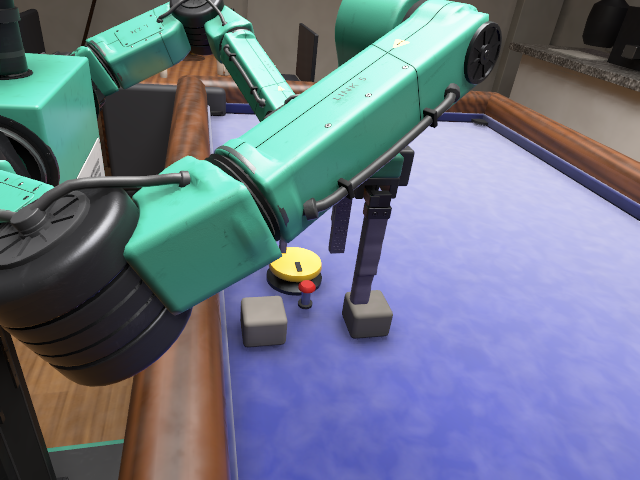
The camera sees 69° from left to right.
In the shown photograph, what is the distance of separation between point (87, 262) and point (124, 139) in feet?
5.542

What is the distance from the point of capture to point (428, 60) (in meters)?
0.285

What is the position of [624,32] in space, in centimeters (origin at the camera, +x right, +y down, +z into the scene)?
(212.0, -144.4, 322.1)

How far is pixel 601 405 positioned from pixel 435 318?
11.24 inches

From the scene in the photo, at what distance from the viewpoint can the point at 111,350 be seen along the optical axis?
23.7cm

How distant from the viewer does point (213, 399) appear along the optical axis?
521 mm

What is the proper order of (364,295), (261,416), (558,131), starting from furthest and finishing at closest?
(558,131)
(261,416)
(364,295)

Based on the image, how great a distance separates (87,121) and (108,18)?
4.055 metres

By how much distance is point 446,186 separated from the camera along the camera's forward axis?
140.3cm

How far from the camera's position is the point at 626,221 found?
1319 millimetres

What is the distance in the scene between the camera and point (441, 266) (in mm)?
1014

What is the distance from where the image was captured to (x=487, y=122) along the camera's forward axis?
6.611ft

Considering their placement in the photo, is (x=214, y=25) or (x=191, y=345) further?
(x=214, y=25)

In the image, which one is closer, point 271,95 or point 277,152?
point 277,152

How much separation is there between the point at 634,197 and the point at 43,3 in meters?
4.449

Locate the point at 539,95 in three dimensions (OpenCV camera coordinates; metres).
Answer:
(1.820, -1.198, 3.837)

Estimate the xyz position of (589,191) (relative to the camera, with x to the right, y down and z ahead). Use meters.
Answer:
(0.867, -0.156, 1.489)

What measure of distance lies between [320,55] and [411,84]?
4.530 meters

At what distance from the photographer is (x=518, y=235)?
3.860ft

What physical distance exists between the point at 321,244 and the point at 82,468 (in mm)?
793

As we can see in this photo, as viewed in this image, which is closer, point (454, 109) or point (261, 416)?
point (261, 416)

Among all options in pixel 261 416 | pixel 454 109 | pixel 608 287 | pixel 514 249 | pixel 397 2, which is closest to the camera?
pixel 397 2

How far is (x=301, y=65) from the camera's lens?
2.455 m
